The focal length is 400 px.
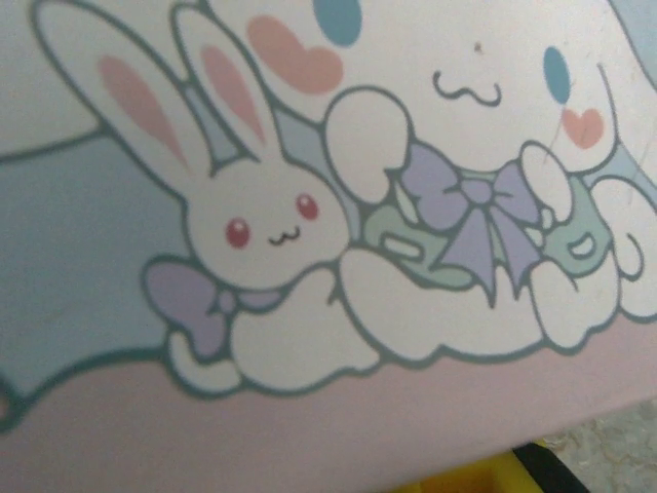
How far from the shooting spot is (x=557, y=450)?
5.93 inches

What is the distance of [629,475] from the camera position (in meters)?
0.167

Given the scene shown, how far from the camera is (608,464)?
6.39 inches
